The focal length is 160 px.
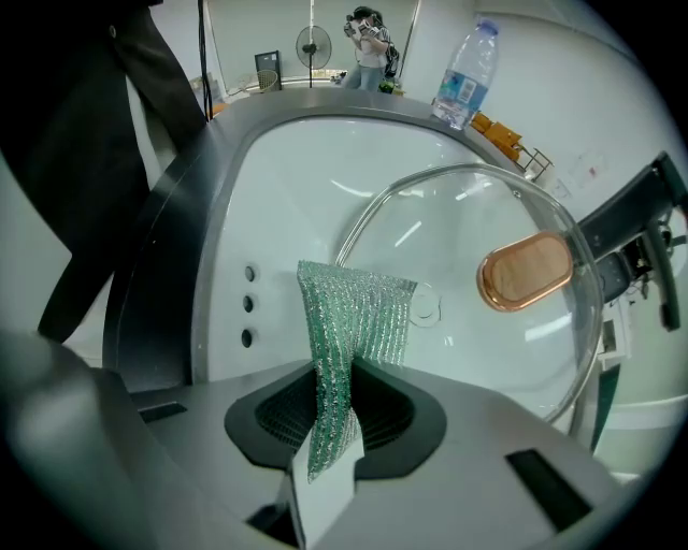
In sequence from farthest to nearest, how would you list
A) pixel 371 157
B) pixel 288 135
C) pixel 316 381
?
pixel 371 157
pixel 288 135
pixel 316 381

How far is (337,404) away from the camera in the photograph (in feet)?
0.284

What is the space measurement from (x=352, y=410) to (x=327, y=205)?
194 mm

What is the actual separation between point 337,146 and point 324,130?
28mm

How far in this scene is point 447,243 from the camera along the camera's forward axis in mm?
182

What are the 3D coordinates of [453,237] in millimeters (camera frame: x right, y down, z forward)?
(143, -52, 180)

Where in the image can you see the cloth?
(353, 317)

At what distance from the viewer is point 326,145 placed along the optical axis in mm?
163

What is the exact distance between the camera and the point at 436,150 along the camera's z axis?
0.582 ft

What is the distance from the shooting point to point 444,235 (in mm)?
182

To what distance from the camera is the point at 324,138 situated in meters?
0.160

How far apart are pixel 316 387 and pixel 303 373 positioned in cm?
1.8

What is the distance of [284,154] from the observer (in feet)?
0.488

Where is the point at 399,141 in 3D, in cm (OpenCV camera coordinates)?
(7.9, -18.6, 17.3)

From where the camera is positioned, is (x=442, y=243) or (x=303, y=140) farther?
(x=442, y=243)

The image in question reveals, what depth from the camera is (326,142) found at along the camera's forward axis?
0.533ft

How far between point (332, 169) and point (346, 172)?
17mm

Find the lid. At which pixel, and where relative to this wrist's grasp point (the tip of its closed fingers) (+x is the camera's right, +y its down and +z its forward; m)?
[452, 231], offset (0.149, -0.113, 0.073)
